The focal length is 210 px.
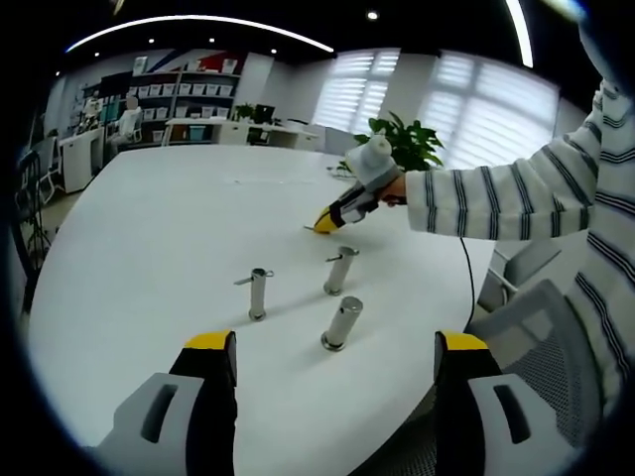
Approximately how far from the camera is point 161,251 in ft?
0.741

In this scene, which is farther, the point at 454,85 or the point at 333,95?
the point at 333,95

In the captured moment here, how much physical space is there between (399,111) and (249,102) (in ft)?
11.979

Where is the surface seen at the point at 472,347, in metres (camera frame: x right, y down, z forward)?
(0.070, 0.052, 0.078)

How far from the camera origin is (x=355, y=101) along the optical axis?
3.002 m

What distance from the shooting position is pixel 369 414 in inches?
5.70

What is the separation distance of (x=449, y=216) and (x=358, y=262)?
0.168 meters

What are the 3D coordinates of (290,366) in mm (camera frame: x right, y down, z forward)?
(-40, 116, 171)

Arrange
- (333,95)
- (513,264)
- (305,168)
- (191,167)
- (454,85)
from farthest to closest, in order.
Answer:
(333,95), (454,85), (513,264), (305,168), (191,167)

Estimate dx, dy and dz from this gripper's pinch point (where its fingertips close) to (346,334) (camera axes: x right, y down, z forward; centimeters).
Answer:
(1.1, 3.1, 7.7)

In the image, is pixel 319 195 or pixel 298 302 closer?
pixel 298 302

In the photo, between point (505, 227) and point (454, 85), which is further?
point (454, 85)

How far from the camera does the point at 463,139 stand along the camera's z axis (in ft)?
6.210

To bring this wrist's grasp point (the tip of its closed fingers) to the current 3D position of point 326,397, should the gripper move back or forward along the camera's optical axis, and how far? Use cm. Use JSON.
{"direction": "forward", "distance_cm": 3.8}

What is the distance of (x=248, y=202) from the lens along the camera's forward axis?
1.378 feet

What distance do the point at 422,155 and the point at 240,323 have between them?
0.860 metres

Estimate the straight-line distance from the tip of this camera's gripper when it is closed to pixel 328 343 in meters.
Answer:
0.098

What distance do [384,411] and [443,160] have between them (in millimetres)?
2628

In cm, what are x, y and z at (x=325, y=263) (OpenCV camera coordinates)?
(-1.0, 3.2, 32.6)

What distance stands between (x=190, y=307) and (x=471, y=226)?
1.278ft

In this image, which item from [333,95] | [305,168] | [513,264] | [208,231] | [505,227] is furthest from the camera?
[333,95]

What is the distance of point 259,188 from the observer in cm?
50.4

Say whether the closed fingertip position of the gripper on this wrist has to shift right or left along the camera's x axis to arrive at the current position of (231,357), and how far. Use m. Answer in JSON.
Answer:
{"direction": "left", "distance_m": 0.053}

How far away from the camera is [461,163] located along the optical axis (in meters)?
1.978

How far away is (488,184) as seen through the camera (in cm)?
24.5

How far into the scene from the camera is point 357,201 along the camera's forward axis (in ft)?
1.119

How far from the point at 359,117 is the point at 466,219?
11.161 ft
